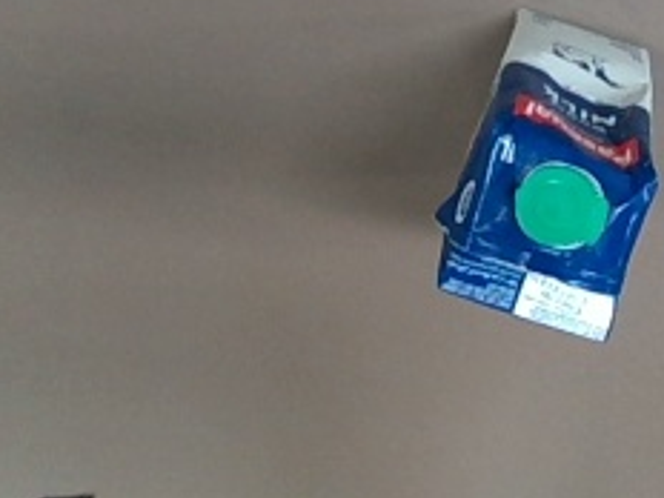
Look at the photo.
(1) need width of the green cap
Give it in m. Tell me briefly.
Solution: Maybe 0.034m.
